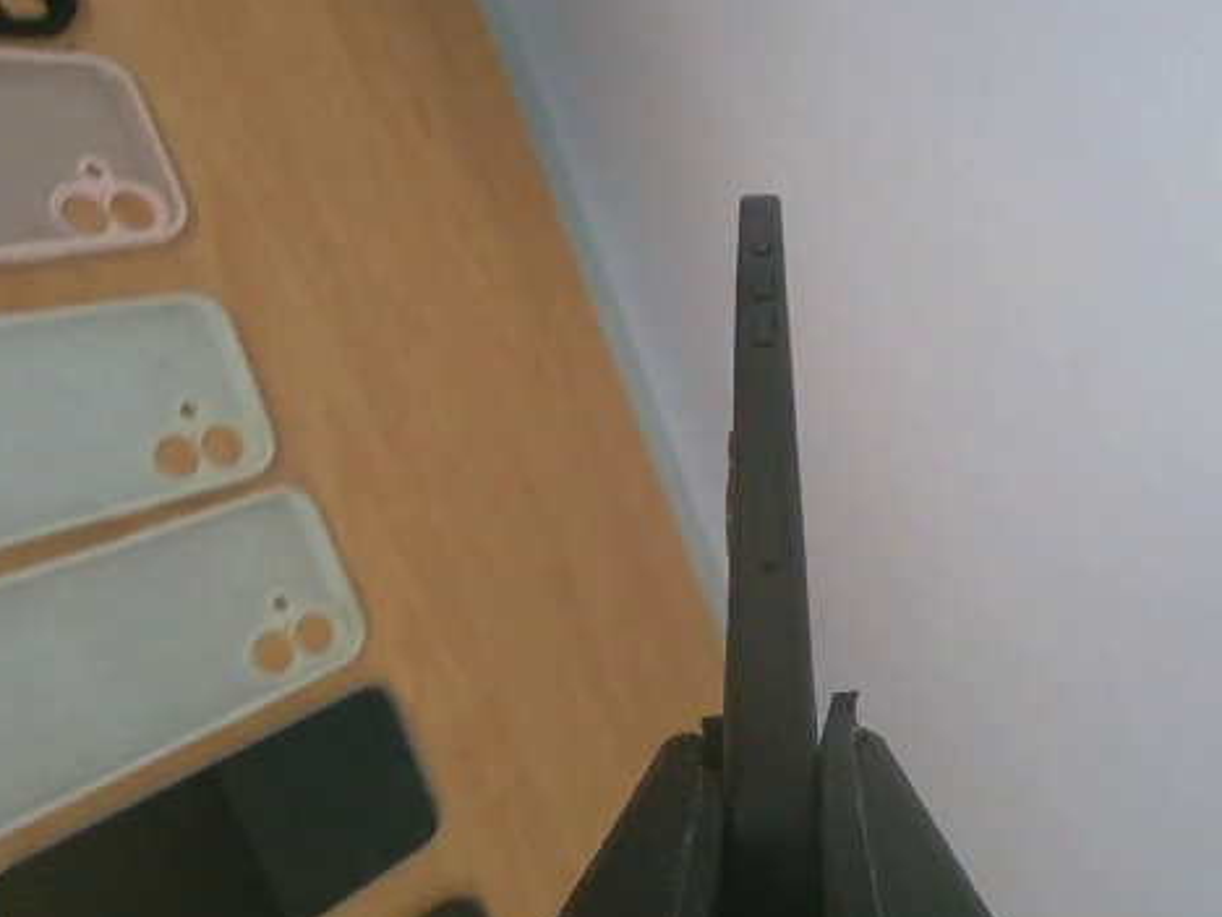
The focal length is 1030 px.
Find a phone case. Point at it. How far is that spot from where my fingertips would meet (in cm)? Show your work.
Where the fingertips would meet: at (764, 787), depth ≈ 9.5 cm
Phone case: at (95, 411), depth ≈ 36.3 cm
Ahead = object depth - fingertip depth = 36.3 - 9.5 = 26.8 cm
Right of the fingertips ≈ -23.7 cm
Down from the fingertips ≈ -3.8 cm
Distance = sqrt(ahead^2 + right^2 + down^2) = sqrt(26.8^2 + (-23.7)^2 + (-3.8)^2) = 36.0 cm
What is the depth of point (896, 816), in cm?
7.2
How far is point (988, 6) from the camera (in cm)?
44.1
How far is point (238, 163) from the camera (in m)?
0.436
